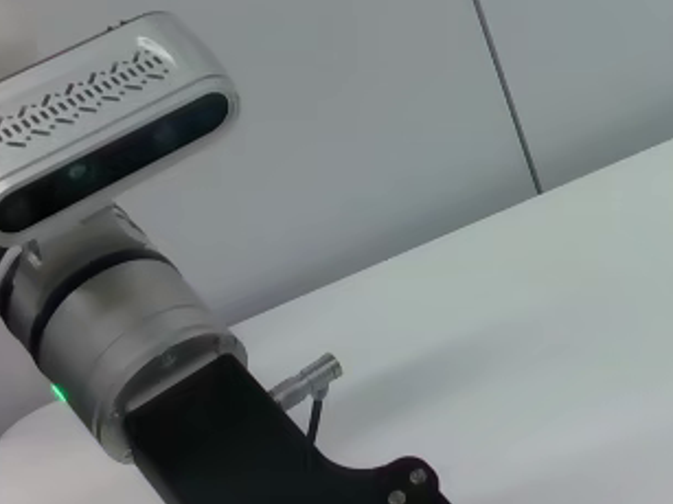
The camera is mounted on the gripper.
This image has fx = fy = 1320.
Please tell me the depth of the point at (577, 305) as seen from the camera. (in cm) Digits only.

66.1

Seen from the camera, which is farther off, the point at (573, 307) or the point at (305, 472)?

point at (573, 307)

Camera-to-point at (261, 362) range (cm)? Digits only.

75.3

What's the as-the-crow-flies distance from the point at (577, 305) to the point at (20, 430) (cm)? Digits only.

34.4

